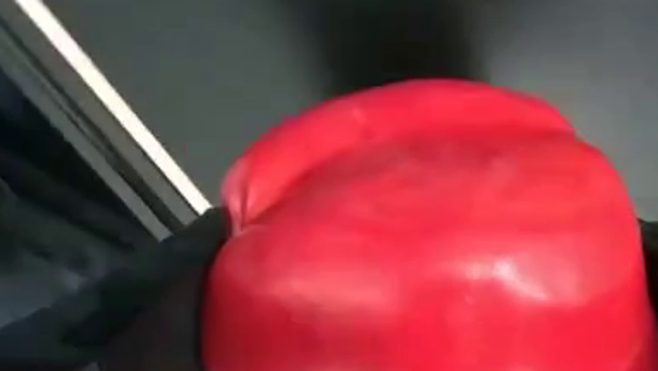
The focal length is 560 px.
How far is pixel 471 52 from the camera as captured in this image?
17.9cm

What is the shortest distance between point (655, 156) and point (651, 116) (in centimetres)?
1.6

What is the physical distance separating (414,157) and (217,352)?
0.040m

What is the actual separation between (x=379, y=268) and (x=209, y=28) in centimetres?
14.1

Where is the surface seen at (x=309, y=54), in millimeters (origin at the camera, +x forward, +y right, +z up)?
(189, -6, 45)

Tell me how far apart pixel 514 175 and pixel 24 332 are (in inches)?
2.51

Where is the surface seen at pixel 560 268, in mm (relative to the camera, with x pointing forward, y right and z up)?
(72, 31, -11)

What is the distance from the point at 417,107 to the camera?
9.3 cm

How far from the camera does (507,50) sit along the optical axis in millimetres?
176

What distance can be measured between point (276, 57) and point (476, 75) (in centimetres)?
6.8

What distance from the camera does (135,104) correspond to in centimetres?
21.0

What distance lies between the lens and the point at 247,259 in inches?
3.21

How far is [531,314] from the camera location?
7.1 centimetres

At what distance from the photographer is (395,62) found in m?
0.185

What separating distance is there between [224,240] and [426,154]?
0.035 m

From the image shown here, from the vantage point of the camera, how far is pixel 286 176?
0.302 ft

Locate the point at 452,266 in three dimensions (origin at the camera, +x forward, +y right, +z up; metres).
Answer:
(0.072, 0.016, -0.010)

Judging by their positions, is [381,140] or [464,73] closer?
[381,140]

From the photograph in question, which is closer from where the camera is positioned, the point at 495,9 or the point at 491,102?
the point at 491,102

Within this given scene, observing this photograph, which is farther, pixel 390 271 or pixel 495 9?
pixel 495 9

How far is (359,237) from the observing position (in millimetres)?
77
